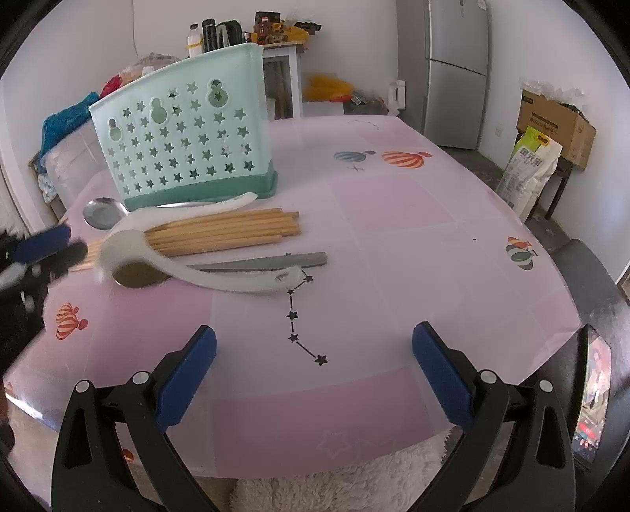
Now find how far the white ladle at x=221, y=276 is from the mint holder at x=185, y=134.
0.130 m.
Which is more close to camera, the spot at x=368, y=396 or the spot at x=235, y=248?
The spot at x=368, y=396.
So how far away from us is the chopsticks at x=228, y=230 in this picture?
0.179 m.
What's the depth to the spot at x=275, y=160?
0.294 m.
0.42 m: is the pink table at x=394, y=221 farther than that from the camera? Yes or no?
No.
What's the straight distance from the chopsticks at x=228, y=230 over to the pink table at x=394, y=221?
0.132 m.
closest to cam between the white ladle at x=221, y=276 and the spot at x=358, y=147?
The white ladle at x=221, y=276.
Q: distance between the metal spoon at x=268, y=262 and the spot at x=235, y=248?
0.033 m.
